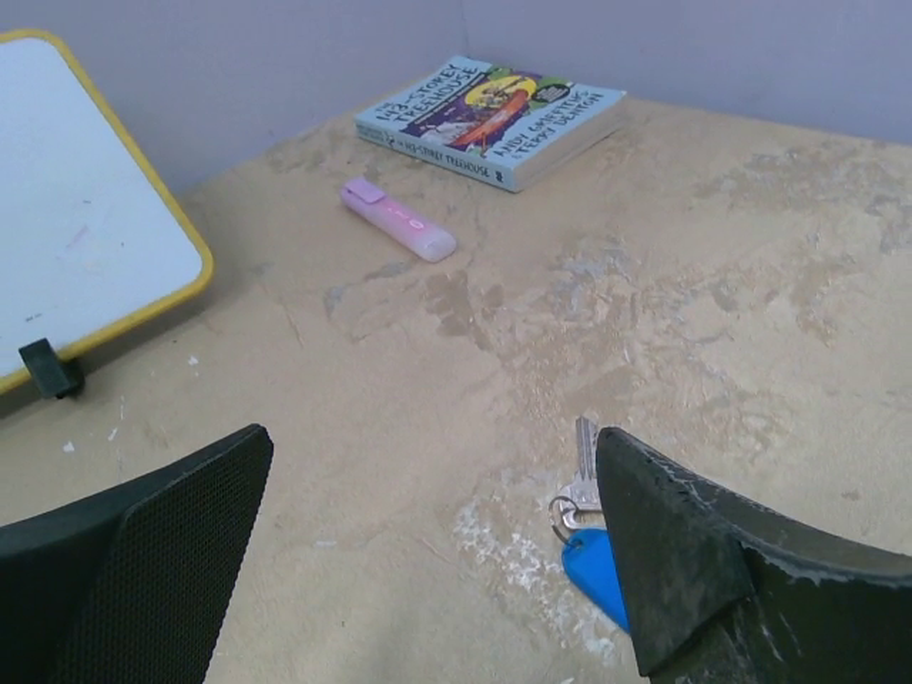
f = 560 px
Given the gripper's current pointing direction, how far ahead of the fingertips is the book?
(A) 0.582 m (B) 0.338 m
Answer: B
Which direction, left or right, aligns the end effector with the blue tag?
(A) left (B) right
Answer: B
Measured only along the gripper's pointing direction, how far away from the fingertips is the pink marker?
(A) 0.211 m (B) 0.115 m
Answer: A
